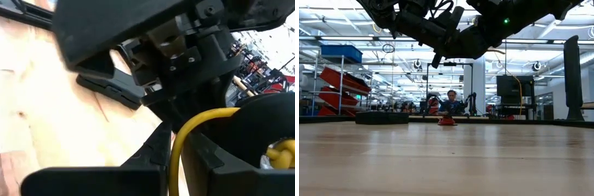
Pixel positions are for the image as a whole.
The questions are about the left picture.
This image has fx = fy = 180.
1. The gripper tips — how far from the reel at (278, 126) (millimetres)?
56
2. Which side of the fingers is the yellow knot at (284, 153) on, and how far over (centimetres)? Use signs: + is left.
-5.8
